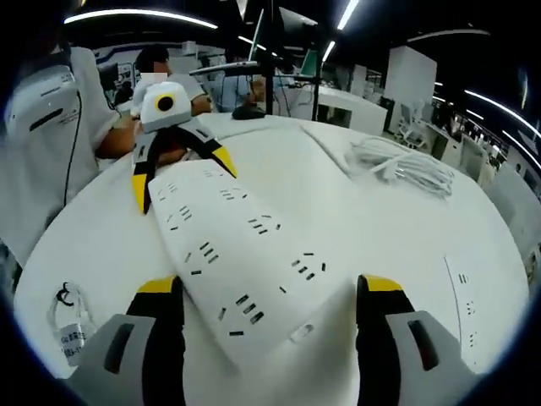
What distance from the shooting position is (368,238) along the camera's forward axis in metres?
0.165

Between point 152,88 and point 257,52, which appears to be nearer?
point 152,88

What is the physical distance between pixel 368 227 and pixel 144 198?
262mm

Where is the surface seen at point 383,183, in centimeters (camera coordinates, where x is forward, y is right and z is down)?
(25.1, 18.6, -3.2)

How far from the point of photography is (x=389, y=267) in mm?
137

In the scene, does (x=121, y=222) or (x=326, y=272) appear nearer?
(x=326, y=272)

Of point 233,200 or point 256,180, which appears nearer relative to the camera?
point 233,200

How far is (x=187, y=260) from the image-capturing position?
11.5 cm

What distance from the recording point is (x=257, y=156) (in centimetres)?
29.2

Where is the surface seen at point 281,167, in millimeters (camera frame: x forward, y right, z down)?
(266, 16, -55)

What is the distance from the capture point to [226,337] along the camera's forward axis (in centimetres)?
7.9

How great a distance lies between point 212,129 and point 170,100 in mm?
215

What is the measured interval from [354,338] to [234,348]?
3.27 inches

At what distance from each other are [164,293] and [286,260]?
0.259 ft

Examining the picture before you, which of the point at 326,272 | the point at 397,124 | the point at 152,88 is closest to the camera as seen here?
the point at 326,272

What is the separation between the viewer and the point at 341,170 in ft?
0.896

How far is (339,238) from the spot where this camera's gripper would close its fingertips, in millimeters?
71

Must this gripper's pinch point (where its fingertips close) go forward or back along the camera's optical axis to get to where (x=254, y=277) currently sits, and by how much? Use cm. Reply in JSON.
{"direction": "back", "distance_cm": 2.5}

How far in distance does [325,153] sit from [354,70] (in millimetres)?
5287

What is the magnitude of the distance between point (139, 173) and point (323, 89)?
2.561 m

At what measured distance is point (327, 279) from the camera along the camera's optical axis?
105 mm

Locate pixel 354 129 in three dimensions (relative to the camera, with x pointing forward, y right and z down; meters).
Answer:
(1.751, 0.958, -0.836)

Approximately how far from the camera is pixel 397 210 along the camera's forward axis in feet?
0.663

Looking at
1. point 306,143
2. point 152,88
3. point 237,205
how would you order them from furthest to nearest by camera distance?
point 306,143, point 152,88, point 237,205

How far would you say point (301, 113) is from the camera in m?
1.774

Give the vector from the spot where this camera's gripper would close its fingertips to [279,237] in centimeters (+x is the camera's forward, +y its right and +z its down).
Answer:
(0.1, -0.5, -3.1)

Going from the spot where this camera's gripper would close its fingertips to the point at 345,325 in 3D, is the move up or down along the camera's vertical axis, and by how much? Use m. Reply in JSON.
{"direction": "down", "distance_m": 0.032}
